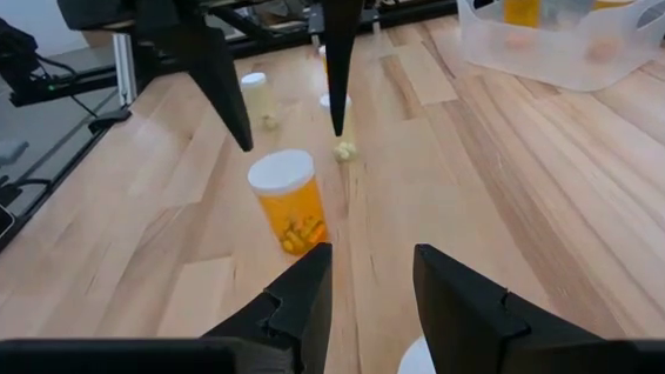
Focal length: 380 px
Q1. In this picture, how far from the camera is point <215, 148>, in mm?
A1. about 439 millimeters

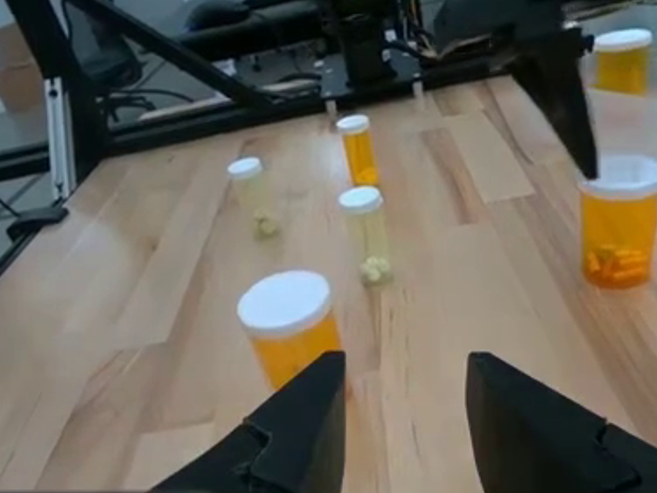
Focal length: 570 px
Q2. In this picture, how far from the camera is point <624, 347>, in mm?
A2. about 280 millimeters

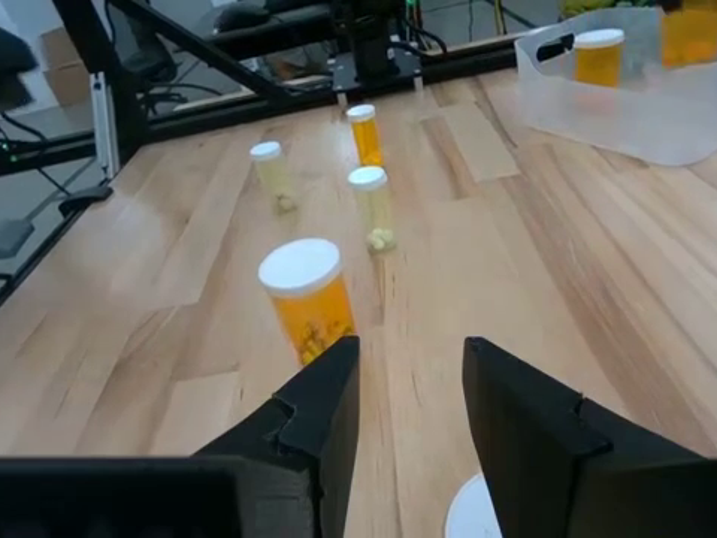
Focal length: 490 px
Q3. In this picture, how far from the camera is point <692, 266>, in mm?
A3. about 289 millimeters

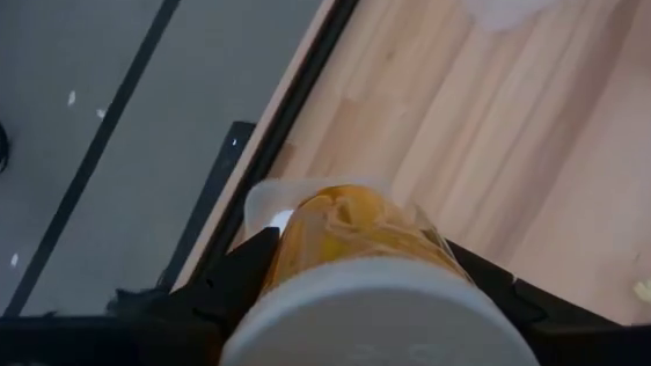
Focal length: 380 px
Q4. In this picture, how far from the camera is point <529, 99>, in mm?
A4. about 386 millimeters

